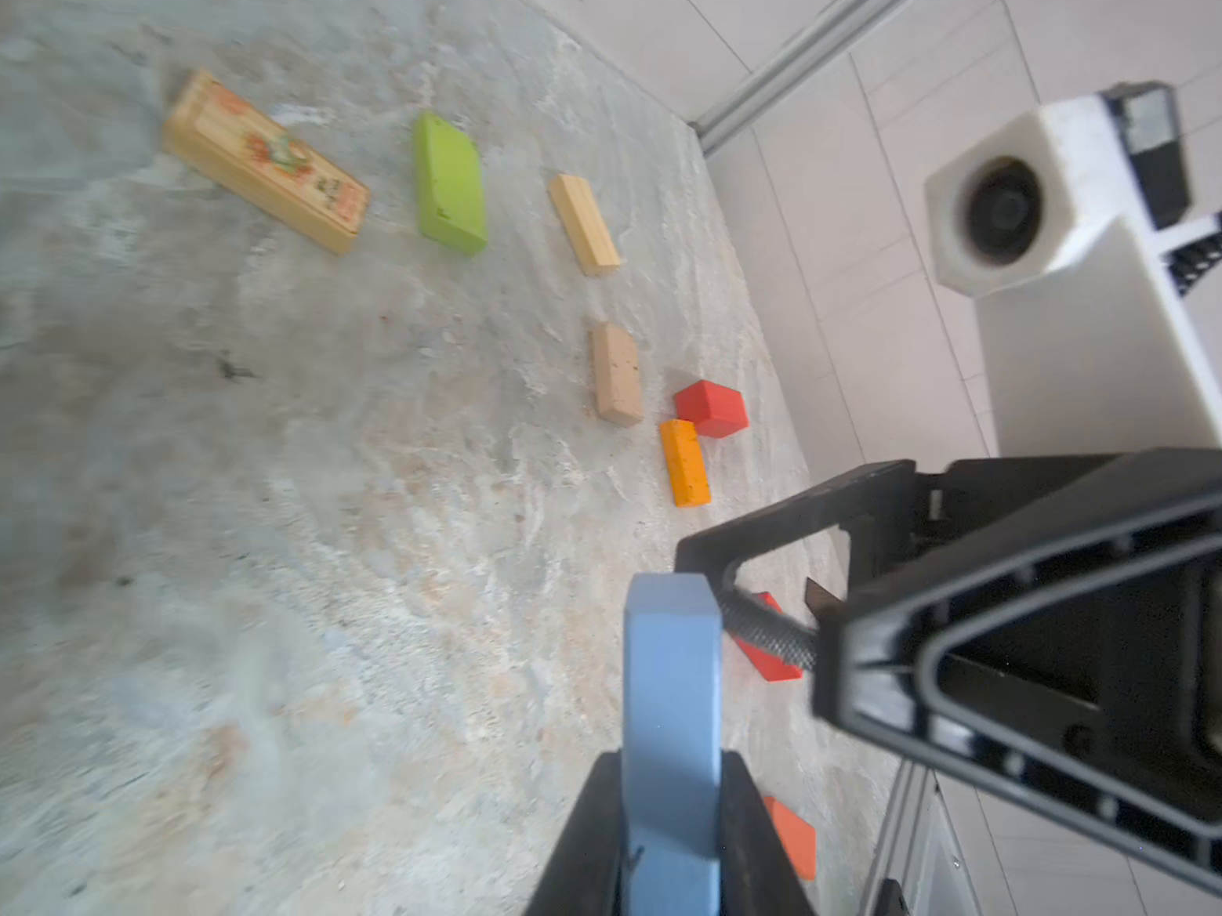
Input: How long do you think the lime green block located at (x=451, y=196) is?
Output: around 0.064 m
Input: Compare the depth of the lime green block located at (x=451, y=196) and the light blue block located at (x=660, y=835). Which is farther?
Output: the lime green block
Input: How wide is the lime green block located at (x=451, y=196), so I know how far to open the claw?
Output: around 0.034 m
